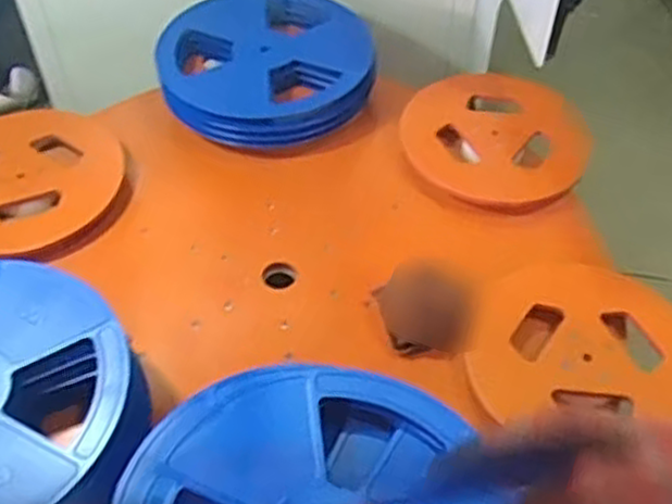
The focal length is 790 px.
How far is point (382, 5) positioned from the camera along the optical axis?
136.2cm

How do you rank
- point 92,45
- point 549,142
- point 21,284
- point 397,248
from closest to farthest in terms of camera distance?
1. point 21,284
2. point 397,248
3. point 549,142
4. point 92,45

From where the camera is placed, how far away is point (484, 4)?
1.295 metres

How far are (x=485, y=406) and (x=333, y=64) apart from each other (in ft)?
1.779

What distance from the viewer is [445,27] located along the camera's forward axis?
53.90 inches

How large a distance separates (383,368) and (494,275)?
7.42 inches

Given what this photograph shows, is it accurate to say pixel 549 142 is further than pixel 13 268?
Yes

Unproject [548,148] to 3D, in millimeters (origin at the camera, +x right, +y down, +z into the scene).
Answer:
(298, -145, 1103)

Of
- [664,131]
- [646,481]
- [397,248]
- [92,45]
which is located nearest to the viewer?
[646,481]

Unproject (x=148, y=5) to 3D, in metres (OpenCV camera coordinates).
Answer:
(-0.308, -0.404, 1.291)

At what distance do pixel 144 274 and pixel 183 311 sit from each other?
0.077m

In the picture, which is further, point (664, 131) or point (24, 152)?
point (664, 131)

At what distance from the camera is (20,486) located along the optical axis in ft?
2.300

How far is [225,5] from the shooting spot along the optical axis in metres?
1.237

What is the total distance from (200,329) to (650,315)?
0.532 meters

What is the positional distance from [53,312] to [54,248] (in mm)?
222

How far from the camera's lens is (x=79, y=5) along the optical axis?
1279mm

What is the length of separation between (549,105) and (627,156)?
2.127 feet

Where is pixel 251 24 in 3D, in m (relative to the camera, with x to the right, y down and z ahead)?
(-0.128, -0.345, 1.192)

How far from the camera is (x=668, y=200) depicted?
67.05 inches

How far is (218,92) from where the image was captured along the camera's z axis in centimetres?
110.7

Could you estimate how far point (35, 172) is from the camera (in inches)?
42.57

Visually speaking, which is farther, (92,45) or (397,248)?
(92,45)
